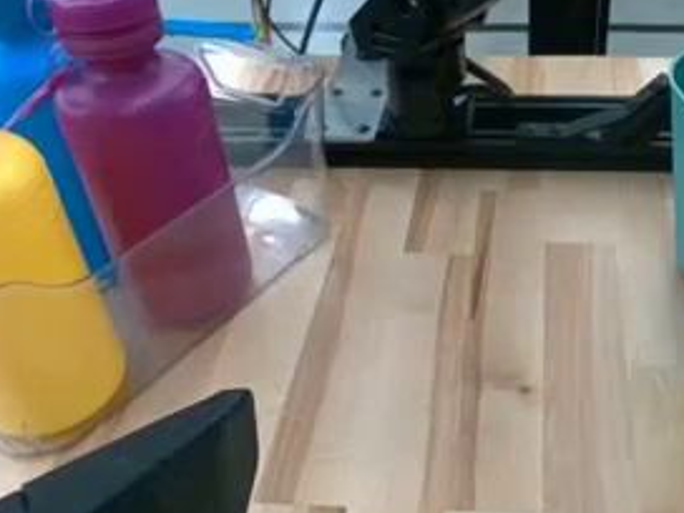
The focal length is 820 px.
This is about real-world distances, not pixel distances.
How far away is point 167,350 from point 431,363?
0.14 m

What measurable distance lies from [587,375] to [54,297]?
25.6 centimetres

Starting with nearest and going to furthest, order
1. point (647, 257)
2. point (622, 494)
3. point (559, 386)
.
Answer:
point (622, 494)
point (559, 386)
point (647, 257)

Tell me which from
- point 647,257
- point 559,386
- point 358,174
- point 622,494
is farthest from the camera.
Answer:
point 358,174

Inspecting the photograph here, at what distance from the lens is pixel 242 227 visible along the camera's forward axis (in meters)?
0.46

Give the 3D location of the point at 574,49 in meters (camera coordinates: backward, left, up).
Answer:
(-0.881, -0.259, 0.231)

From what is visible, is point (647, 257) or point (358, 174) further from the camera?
point (358, 174)

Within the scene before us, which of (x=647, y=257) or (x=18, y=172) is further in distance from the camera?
(x=647, y=257)

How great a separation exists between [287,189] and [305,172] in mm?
16

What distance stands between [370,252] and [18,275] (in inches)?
8.37

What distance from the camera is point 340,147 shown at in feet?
1.93

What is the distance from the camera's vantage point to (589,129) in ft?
1.79

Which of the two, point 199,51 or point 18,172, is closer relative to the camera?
point 18,172

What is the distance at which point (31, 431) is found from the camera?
16.26 inches

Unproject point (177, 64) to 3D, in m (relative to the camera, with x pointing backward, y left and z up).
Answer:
(-0.418, 0.078, 0.094)

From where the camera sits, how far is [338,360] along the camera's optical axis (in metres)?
0.44

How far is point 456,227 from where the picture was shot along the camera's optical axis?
52.3 cm

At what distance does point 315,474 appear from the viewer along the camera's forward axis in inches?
15.20

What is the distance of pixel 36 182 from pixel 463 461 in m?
0.22

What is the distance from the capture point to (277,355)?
0.45 metres

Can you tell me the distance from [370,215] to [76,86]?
0.21 m

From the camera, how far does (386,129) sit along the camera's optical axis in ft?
1.93

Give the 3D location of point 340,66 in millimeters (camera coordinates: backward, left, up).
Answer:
(-669, -2, 152)
